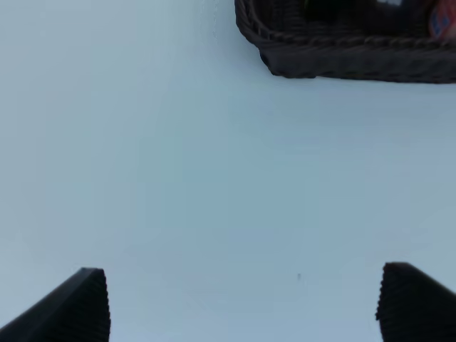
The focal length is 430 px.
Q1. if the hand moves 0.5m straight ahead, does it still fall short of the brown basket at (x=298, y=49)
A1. No.

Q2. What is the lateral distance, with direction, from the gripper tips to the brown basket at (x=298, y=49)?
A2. Right: 0.051m.

